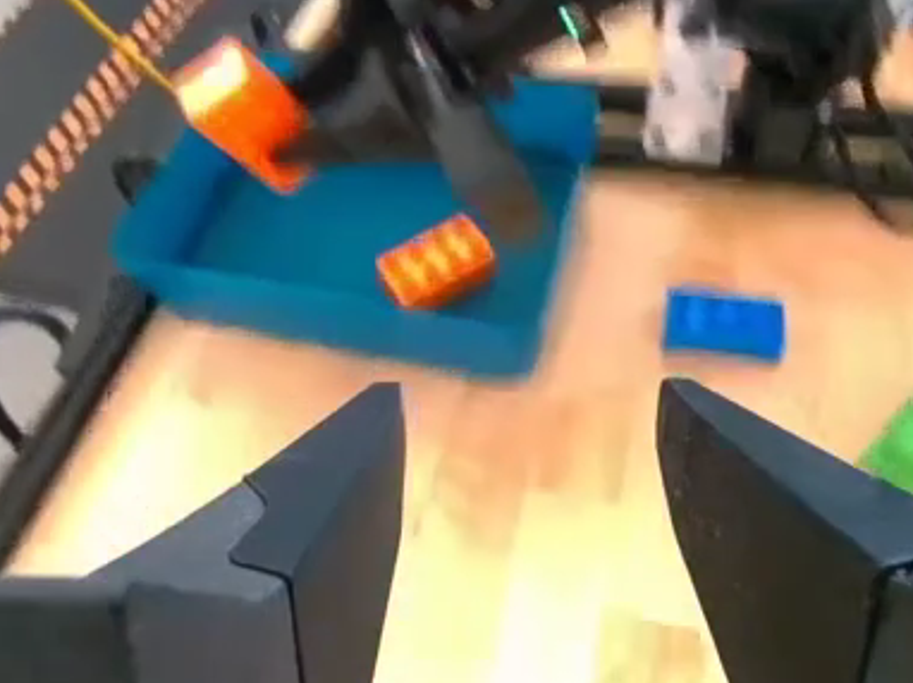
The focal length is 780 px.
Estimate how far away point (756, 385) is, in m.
0.41
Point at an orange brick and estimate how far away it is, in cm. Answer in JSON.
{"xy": [438, 266], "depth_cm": 45.5}
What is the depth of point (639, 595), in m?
0.36
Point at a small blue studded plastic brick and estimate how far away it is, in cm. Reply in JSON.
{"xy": [715, 321], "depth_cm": 41.8}
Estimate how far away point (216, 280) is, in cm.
41.8
